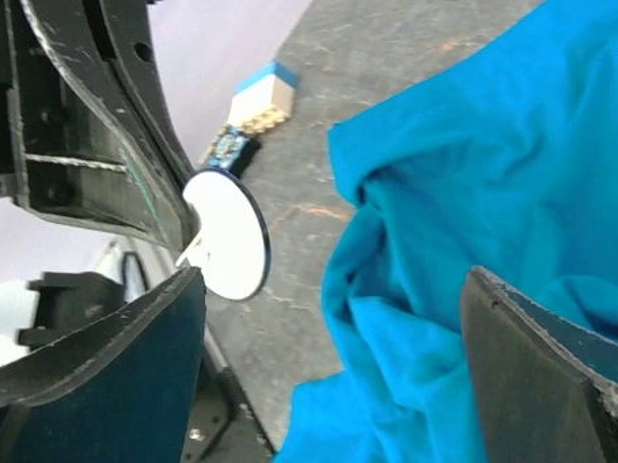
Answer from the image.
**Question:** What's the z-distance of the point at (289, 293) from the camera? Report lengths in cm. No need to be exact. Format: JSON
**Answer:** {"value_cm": 50}

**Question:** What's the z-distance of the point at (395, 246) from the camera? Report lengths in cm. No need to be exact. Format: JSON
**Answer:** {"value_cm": 39}

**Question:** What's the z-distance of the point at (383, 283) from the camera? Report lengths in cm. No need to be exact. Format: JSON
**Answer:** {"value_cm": 41}

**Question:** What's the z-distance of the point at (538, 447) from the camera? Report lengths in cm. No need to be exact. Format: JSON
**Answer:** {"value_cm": 9}

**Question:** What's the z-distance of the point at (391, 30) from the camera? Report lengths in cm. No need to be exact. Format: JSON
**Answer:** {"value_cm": 55}

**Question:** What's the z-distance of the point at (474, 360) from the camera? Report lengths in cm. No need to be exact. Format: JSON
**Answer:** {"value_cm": 13}

